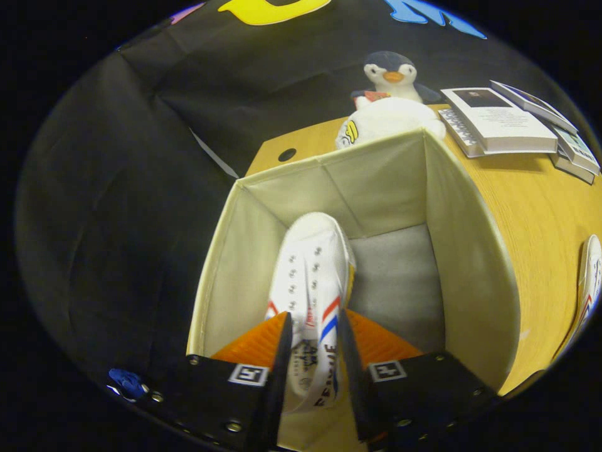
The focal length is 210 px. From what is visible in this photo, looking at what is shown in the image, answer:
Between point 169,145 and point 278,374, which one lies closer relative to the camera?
point 278,374

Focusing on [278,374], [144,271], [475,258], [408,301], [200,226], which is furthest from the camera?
[200,226]

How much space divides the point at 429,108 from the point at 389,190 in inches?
9.30

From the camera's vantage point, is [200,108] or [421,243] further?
[200,108]

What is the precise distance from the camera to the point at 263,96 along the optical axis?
0.56 metres

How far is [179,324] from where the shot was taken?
0.65 meters

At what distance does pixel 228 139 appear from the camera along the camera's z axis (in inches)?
29.83

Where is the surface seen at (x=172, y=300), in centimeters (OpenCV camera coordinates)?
(-51.6, 32.8, 65.3)

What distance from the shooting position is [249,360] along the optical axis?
0.238ft

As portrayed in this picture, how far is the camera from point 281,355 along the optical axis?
79mm

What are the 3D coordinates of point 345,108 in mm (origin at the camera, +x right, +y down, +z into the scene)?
(140, -447, 564)

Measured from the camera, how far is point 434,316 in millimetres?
192

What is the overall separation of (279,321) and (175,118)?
0.93 m

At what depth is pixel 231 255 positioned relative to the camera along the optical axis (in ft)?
0.60

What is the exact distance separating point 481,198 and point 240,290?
0.21 meters

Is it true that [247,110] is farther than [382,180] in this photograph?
Yes

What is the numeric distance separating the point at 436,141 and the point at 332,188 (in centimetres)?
11.9

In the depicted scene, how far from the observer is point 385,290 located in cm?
24.5

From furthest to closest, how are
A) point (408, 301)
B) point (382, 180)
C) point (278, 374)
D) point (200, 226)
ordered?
point (200, 226) > point (408, 301) > point (382, 180) > point (278, 374)

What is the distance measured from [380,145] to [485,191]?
0.24 metres

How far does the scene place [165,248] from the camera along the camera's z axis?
65.7cm

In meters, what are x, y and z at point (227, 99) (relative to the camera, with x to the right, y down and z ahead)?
(-0.273, -0.528, 0.579)

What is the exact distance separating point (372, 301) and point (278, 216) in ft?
0.59
